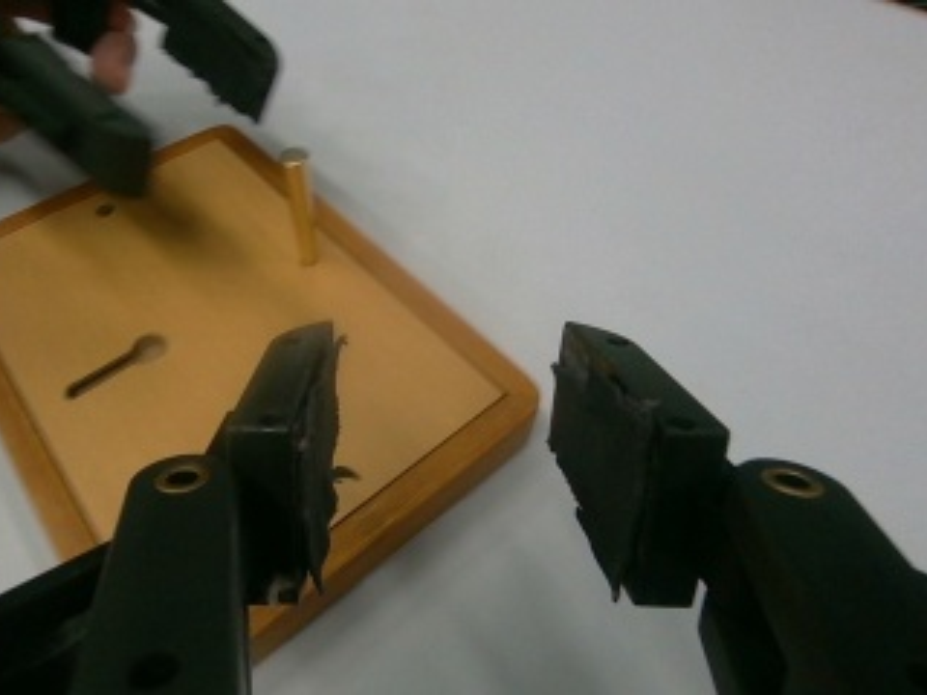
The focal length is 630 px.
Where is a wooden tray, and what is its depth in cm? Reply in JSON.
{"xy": [97, 270], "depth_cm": 20.1}
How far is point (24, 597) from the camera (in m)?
0.062
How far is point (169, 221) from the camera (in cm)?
21.4
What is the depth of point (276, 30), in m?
0.340
